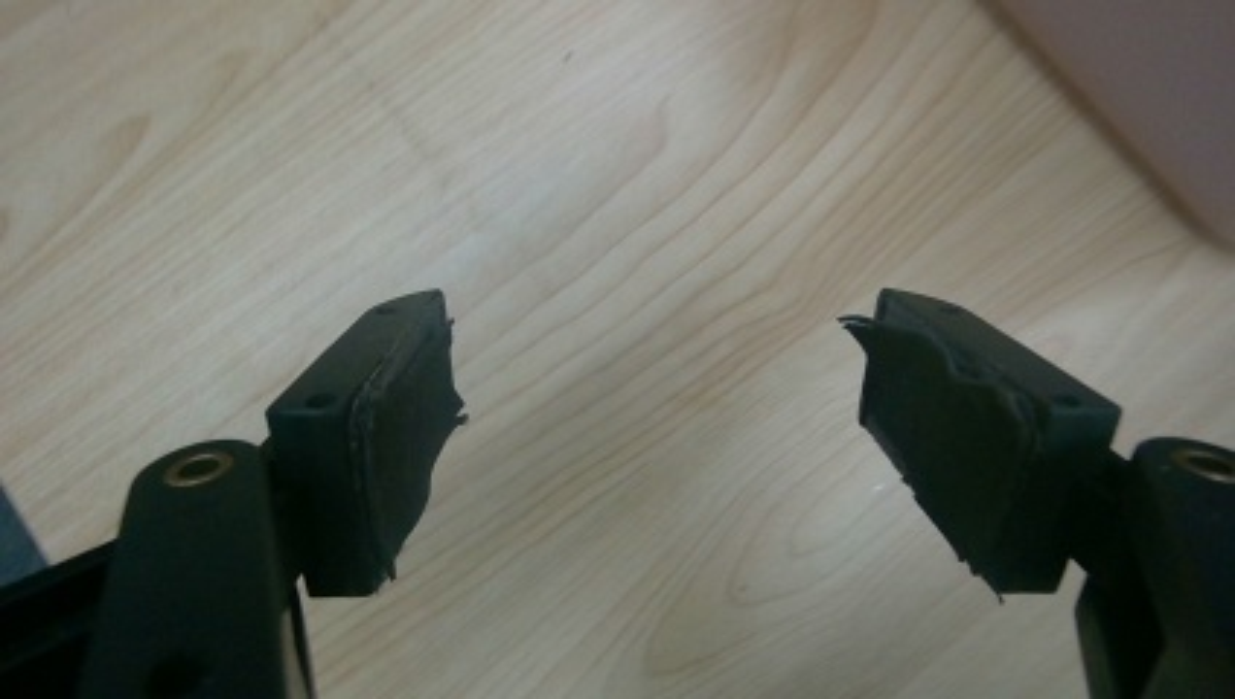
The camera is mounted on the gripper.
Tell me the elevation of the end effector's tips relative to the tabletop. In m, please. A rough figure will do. 0.08
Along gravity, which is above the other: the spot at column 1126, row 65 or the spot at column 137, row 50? spot at column 1126, row 65
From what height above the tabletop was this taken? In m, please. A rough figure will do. 0.18
